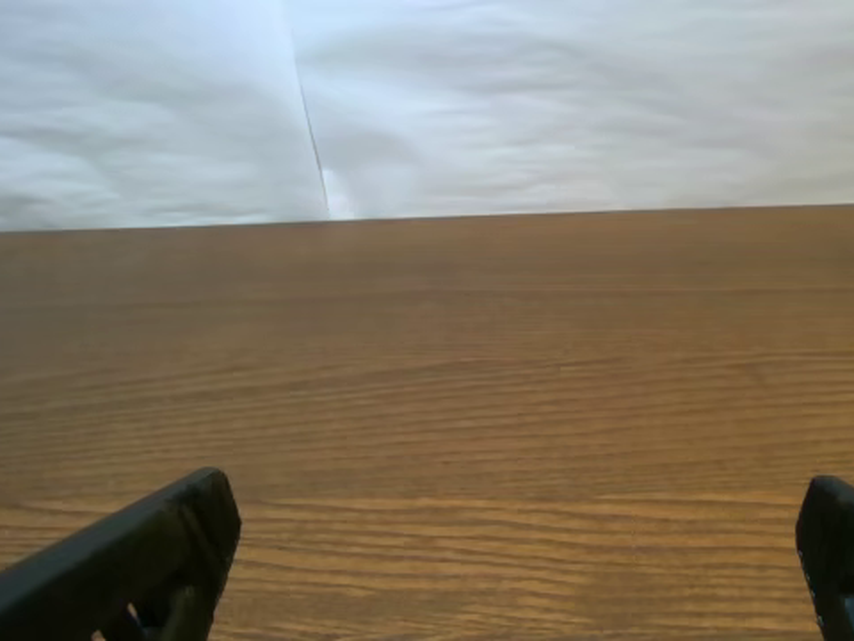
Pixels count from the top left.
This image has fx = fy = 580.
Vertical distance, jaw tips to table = 16.6 cm
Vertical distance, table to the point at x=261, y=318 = 0.0 cm
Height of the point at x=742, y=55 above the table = 15.0 cm
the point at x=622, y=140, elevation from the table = 7.5 cm
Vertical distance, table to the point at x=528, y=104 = 11.4 cm
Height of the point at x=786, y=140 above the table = 6.9 cm
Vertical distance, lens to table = 24.6 cm
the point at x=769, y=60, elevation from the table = 14.5 cm
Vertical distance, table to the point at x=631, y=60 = 15.0 cm
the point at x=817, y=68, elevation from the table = 13.6 cm
